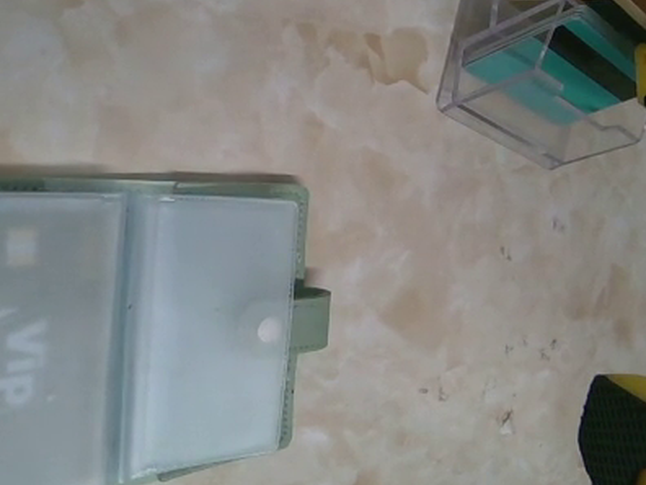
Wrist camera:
In order to align with the card holder located at (217, 309), should the arm translate left or right?
a. left b. right
a.
What's the range from the camera to the card holder located at (217, 309)?
a. 13 inches b. 9 inches c. 18 inches d. 25 inches
b.
